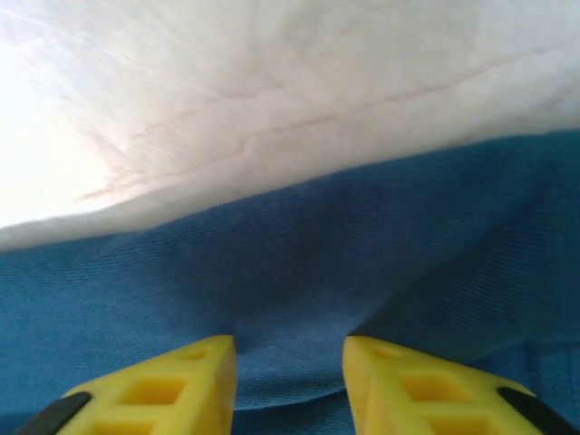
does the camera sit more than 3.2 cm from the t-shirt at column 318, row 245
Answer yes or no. yes
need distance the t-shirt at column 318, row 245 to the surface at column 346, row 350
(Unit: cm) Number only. 3.3
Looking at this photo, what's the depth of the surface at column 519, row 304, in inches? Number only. 2.7
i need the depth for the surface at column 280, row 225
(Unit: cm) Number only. 7.3
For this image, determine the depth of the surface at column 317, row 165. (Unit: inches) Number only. 2.8
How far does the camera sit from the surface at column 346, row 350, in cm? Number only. 9.0
